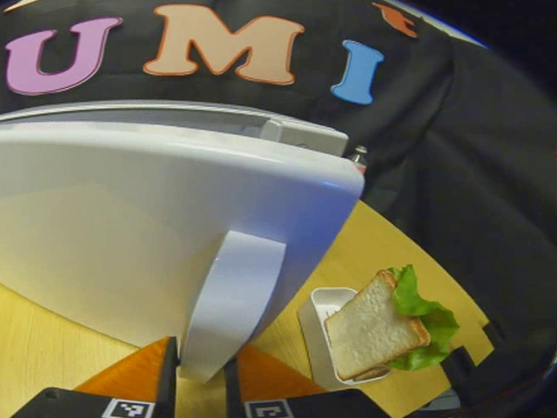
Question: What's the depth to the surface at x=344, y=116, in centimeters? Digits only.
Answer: 66.5

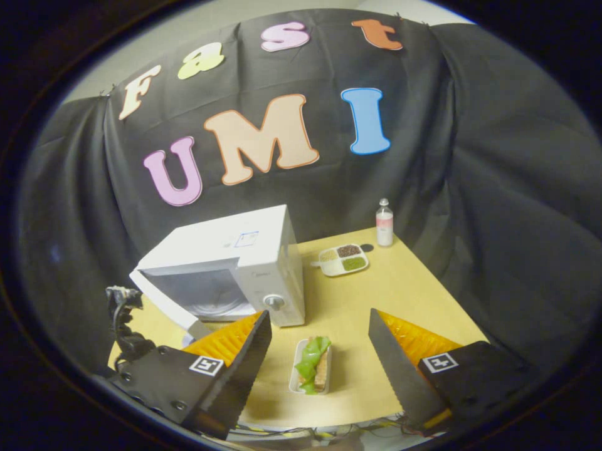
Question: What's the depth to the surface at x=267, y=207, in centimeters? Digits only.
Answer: 74.3

